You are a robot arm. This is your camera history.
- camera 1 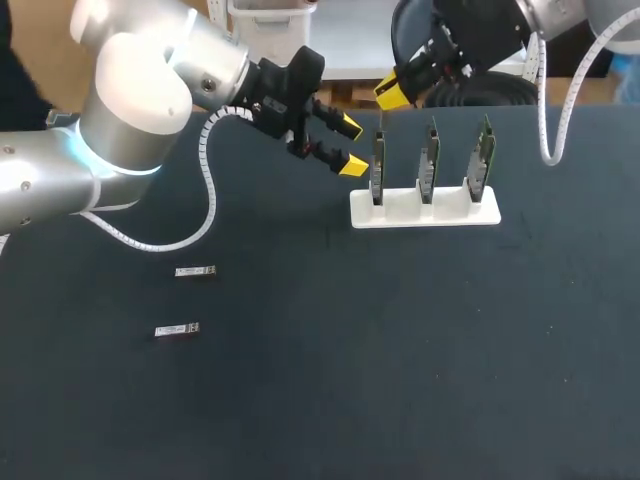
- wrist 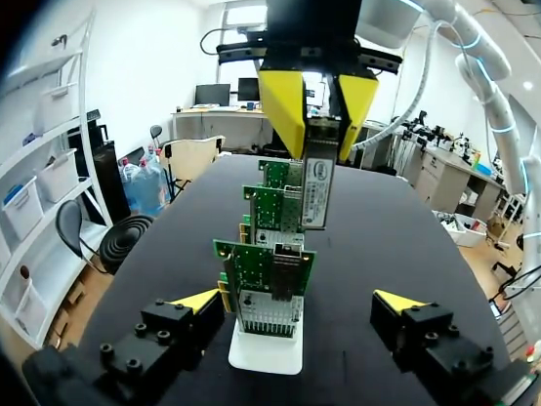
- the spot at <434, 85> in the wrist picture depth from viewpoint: 191.4 centimeters
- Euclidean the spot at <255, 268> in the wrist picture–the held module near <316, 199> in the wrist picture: 7.0 centimeters
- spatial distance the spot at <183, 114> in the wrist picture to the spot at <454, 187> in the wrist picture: 319.2 centimeters
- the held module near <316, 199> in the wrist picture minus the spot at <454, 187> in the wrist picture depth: -128.3 centimeters
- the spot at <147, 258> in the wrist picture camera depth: 29.1 centimeters
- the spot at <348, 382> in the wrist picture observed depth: 14.5 centimeters
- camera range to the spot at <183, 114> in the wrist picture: 232.4 centimeters
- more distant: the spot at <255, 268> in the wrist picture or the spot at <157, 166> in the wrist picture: the spot at <157, 166> in the wrist picture
